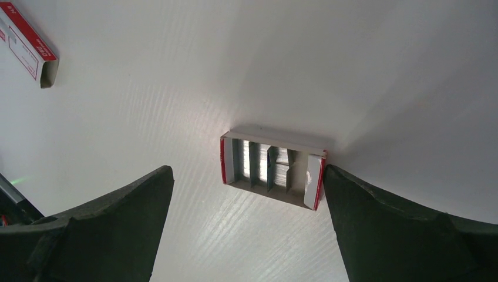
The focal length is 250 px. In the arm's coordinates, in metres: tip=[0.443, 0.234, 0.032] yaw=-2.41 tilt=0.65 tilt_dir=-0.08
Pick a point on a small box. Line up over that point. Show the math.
Small box: at (272, 167)
Going straight down, the gripper lands at: (262, 156)
Offset right in the image: about 0.007 m
Offset up in the image: about -0.005 m
Image right, in the arm's axes = (cos(yaw), sin(yaw)) = (cos(-2.41), sin(-2.41)) = (-0.744, -0.668)
Image up, in the arm's axes = (-sin(yaw), cos(yaw)) = (0.668, -0.744)
Move = offset right * image right + offset up * image up = 0.007 * (-0.744, -0.668) + (-0.005) * (0.668, -0.744) = (-0.009, -0.001) m
Goal = tip + move = (0.443, 0.234) + (-0.009, -0.001) = (0.434, 0.233) m
Length of the move = sqrt((-0.009)^2 + (-0.001)^2) = 0.009 m
Already lined up (within 0.02 m)? 0.009 < 0.02, so yes
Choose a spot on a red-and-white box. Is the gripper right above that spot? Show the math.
Red-and-white box: at (19, 37)
Going straight down, the gripper lands at: (262, 156)
Offset right in the image: about -0.246 m
Offset up in the image: about 0.067 m
Image right, in the arm's axes = (cos(yaw), sin(yaw)) = (cos(-2.41), sin(-2.41)) = (-0.744, -0.668)
Image up, in the arm's axes = (-sin(yaw), cos(yaw)) = (0.668, -0.744)
Move = offset right * image right + offset up * image up = -0.246 * (-0.744, -0.668) + 0.067 * (0.668, -0.744) = (0.228, 0.114) m
Goal = tip + move = (0.443, 0.234) + (0.228, 0.114) = (0.671, 0.348) m
Length of the move = sqrt(0.228^2 + 0.114^2) = 0.255 m
Lined up (within 0.02 m)? 0.255 >= 0.02, so no
